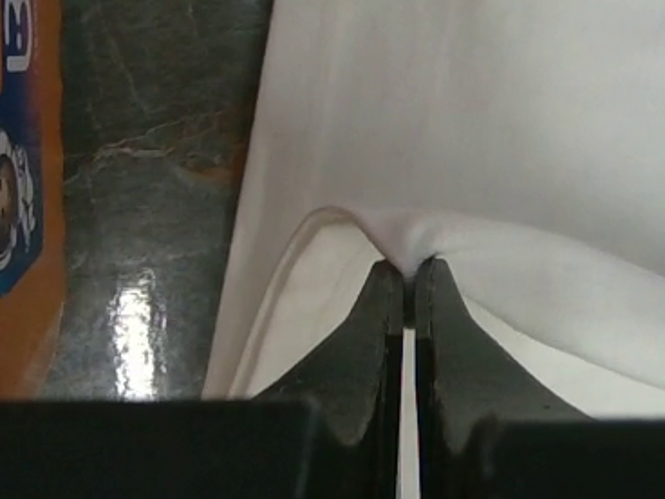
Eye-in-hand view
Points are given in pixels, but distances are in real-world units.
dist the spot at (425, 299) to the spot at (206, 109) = 0.111 metres
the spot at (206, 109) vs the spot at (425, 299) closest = the spot at (425, 299)
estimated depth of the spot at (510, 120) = 0.217 metres
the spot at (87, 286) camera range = 0.212 metres
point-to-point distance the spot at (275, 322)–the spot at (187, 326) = 0.026 metres
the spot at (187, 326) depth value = 0.219 metres
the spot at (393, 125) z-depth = 0.212 metres
